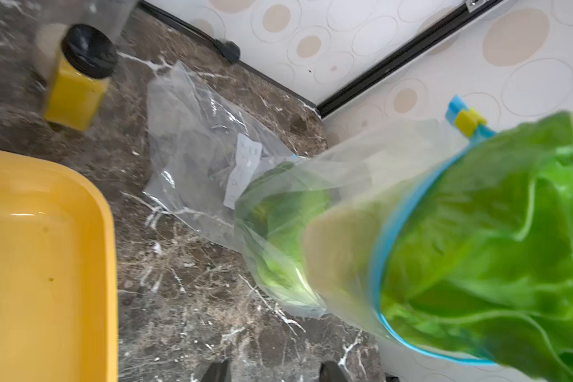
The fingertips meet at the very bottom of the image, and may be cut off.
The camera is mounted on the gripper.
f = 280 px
I need the offset from my fingertips to the small jar at (88, 55) along my own left/right, up/down and forward/back axes. [inches] Count right and down and forward as positive.
=> [-6.4, -3.8, 8.7]
